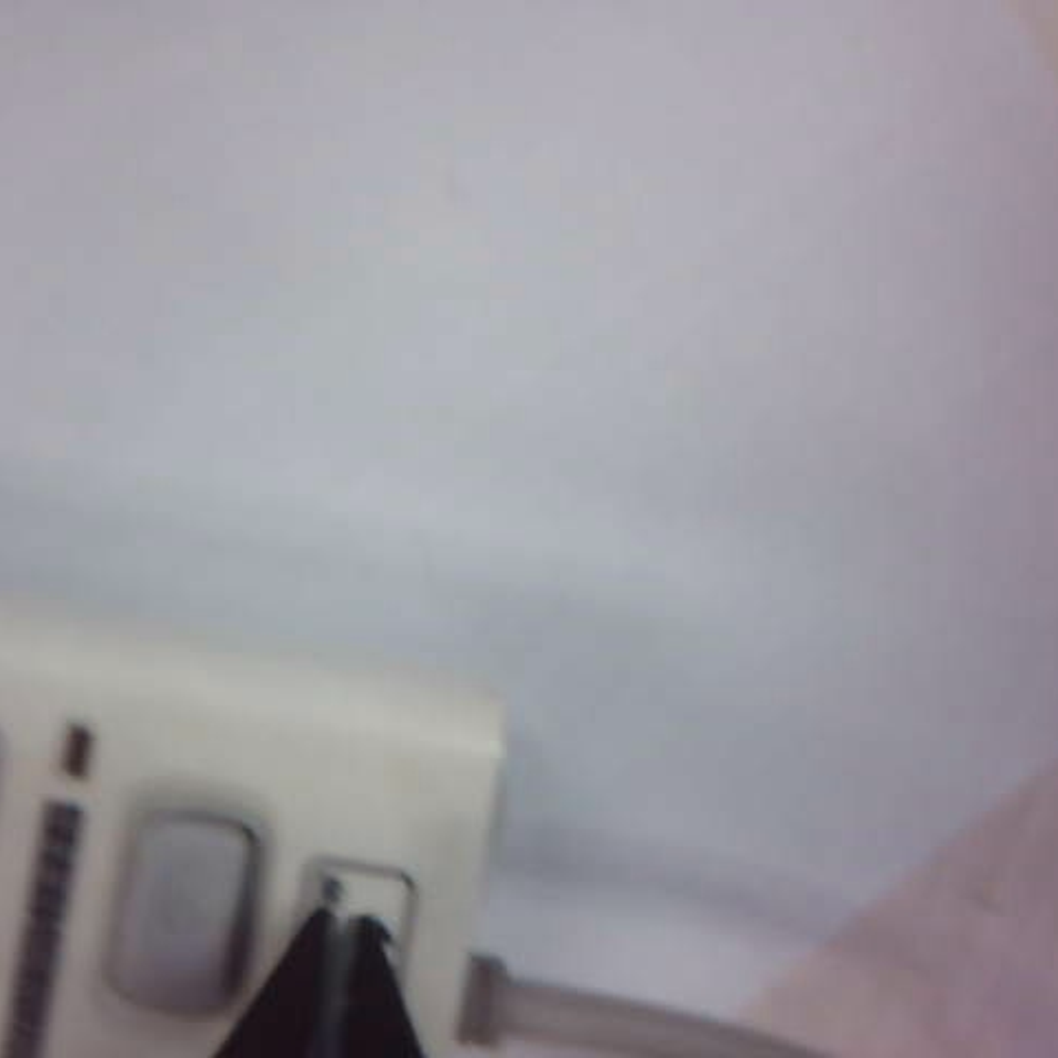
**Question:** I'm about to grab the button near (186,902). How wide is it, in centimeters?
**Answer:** around 1.4 cm

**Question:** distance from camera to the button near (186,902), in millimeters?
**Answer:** around 112 mm

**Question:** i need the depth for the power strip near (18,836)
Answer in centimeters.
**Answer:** around 11.0 cm

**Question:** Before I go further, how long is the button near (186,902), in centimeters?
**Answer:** around 2.2 cm

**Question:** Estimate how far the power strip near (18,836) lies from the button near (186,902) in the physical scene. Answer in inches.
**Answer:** around 0.8 in

